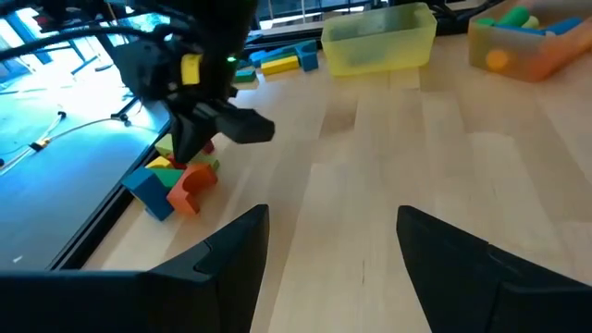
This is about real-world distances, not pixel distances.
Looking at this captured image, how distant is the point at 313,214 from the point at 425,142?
16.9 centimetres

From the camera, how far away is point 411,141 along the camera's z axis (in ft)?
1.242

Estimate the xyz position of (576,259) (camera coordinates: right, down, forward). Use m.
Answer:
(0.224, 0.072, 0.239)

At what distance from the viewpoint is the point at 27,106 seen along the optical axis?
10.649ft

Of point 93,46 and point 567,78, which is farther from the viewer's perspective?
point 93,46

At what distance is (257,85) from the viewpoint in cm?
58.3

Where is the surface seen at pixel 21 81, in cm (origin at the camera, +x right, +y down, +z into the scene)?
(-322.7, -102.1, 345.5)

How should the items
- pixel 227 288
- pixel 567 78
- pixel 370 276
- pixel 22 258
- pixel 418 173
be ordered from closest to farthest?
pixel 227 288, pixel 370 276, pixel 418 173, pixel 567 78, pixel 22 258

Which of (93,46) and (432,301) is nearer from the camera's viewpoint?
(432,301)

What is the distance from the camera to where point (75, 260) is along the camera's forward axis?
335 mm

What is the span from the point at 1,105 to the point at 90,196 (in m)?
2.751

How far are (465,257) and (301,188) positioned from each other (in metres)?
0.294

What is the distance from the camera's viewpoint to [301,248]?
29.9 cm

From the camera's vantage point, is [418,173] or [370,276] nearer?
[370,276]

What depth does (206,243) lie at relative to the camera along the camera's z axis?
74mm

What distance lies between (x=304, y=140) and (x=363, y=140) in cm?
8.1

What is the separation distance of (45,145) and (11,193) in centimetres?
57.8

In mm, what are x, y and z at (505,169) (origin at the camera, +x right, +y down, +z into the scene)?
(220, 0, 316)

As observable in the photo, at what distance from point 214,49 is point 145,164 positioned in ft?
0.787

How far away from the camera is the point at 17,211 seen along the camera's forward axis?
1914 mm

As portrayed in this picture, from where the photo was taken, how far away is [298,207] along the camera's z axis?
338 mm

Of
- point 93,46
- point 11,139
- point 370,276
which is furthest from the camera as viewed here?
point 93,46

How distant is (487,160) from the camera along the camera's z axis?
33.1cm
